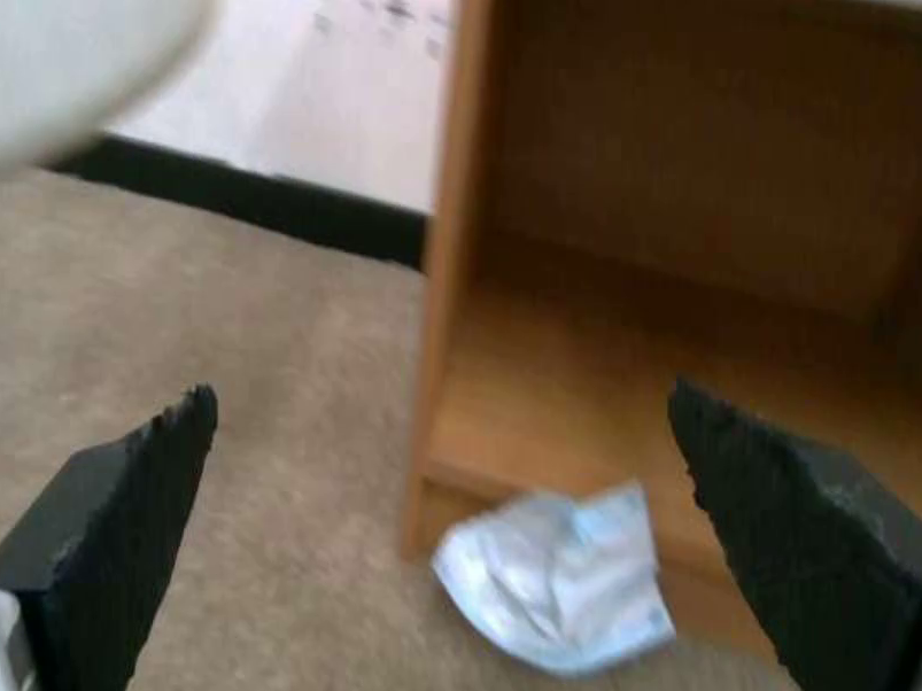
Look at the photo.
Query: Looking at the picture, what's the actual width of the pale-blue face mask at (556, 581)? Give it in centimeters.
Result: 12.1
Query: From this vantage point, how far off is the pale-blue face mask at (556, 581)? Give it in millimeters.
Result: 346
